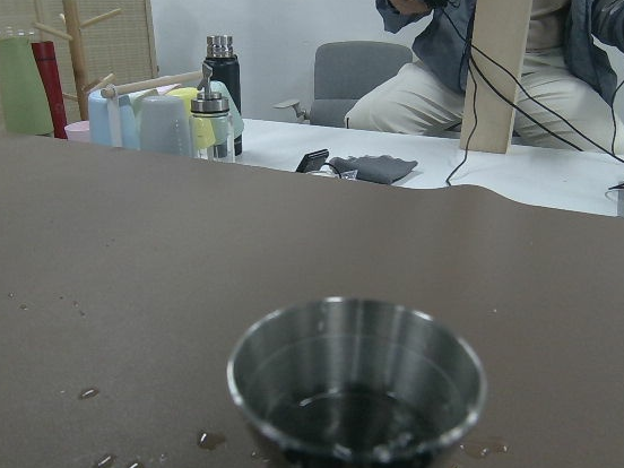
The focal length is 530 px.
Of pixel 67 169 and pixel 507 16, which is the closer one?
pixel 67 169

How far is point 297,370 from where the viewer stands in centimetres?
22.2

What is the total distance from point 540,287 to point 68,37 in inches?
35.22

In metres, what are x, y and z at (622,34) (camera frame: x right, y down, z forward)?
(0.730, -0.470, 1.249)

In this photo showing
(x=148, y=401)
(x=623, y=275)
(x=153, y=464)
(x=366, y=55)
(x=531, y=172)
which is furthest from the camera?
(x=366, y=55)

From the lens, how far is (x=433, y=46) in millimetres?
1359

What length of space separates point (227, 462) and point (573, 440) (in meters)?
0.153

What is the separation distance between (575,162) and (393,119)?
443 mm

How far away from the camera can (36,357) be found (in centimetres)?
28.5

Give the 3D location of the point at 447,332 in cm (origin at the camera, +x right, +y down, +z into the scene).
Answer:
(6.1, 4.4, 23.8)

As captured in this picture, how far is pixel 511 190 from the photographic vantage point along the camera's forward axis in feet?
2.867

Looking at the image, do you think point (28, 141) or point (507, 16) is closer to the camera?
point (28, 141)

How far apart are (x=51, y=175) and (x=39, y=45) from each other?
39.1 cm

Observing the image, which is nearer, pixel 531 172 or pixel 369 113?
pixel 531 172

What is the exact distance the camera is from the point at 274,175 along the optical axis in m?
0.588

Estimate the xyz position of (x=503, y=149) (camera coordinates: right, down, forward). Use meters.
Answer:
(0.391, -0.172, 1.083)

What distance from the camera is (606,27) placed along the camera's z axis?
1288 mm

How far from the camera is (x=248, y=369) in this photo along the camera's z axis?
0.214m

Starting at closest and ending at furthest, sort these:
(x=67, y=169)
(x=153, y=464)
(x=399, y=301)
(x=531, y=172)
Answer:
(x=153, y=464) → (x=399, y=301) → (x=67, y=169) → (x=531, y=172)

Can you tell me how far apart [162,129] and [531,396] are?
1.962 ft

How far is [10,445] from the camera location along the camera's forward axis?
228 millimetres

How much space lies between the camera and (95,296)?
34.5 cm

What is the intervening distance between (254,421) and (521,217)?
0.365 meters
